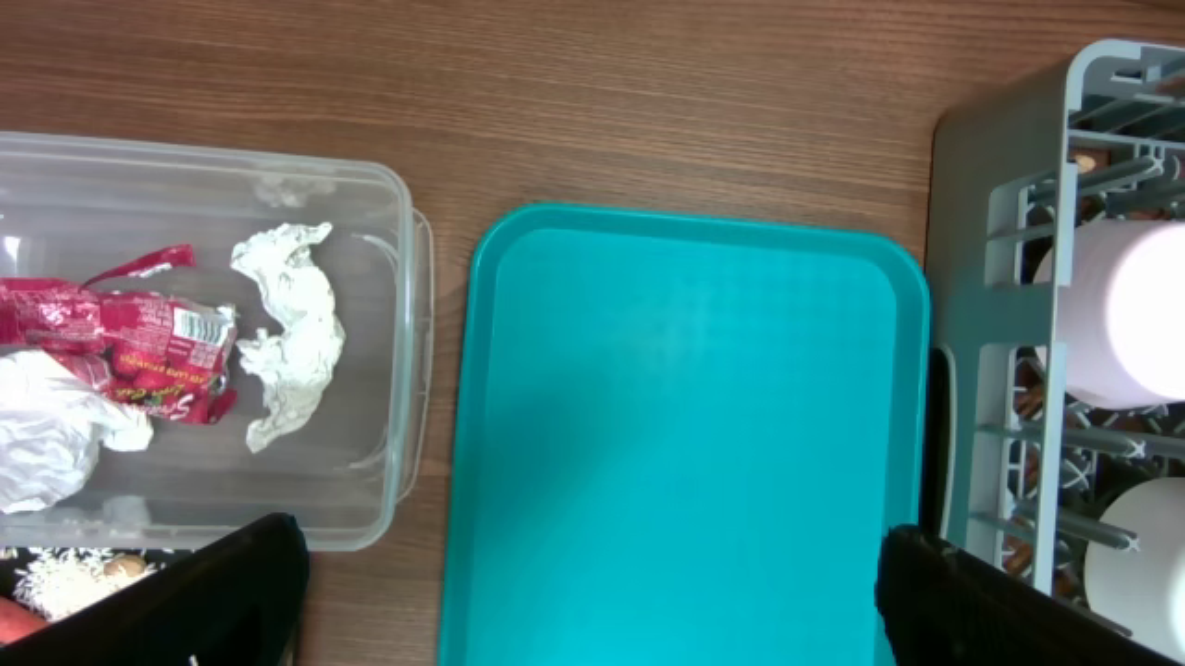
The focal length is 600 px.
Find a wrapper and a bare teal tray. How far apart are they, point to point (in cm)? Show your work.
Wrapper: at (113, 333), depth ≈ 34.5 cm
Bare teal tray: at (687, 407), depth ≈ 40.0 cm
Offset across the image ≈ 34.4 cm
Depth offset = 40.0 − 34.5 = 5.5 cm
Straight-line distance = √(offset across the image² + depth offset²) = √(34.4² + 5.5²) = 34.8 cm
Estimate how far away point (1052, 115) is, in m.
0.325
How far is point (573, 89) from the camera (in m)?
0.401
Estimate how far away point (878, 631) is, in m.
0.404
